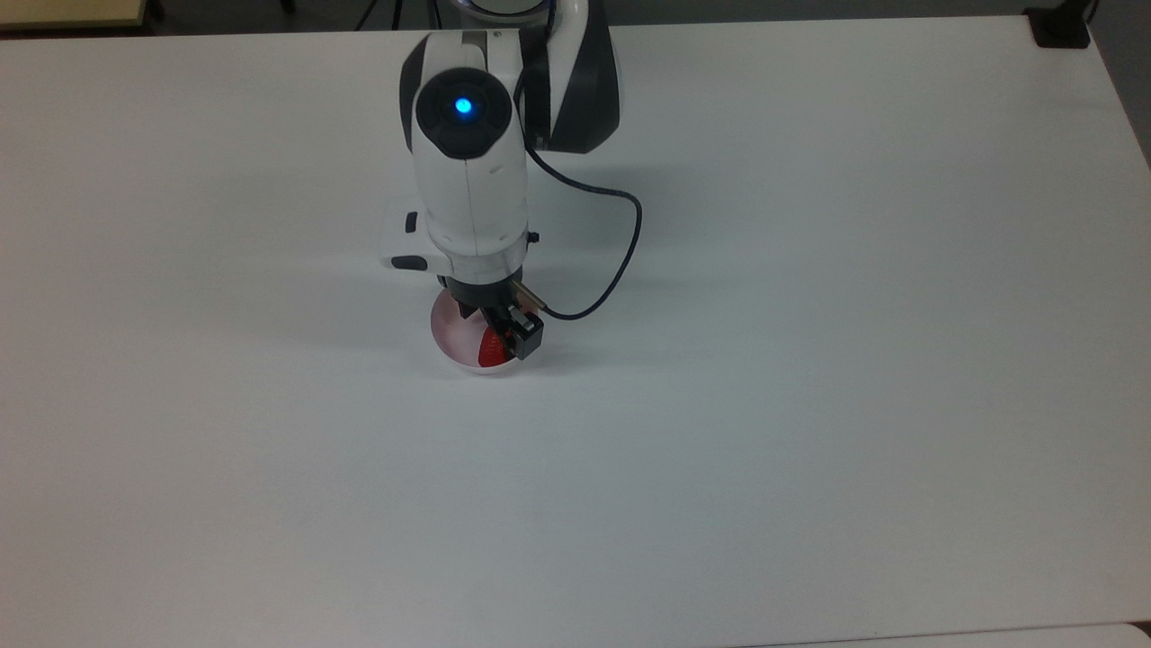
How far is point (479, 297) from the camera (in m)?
0.736
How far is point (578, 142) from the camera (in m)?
0.669
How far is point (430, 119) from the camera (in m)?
0.564
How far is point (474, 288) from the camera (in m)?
0.721
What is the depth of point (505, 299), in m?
0.753
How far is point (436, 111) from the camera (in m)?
0.565
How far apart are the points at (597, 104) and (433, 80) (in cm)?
13.6
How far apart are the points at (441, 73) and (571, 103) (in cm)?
11.1
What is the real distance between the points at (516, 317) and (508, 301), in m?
0.021
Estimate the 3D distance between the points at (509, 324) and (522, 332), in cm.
4.7
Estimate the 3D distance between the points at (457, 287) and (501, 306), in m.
0.050
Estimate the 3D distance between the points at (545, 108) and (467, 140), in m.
0.104
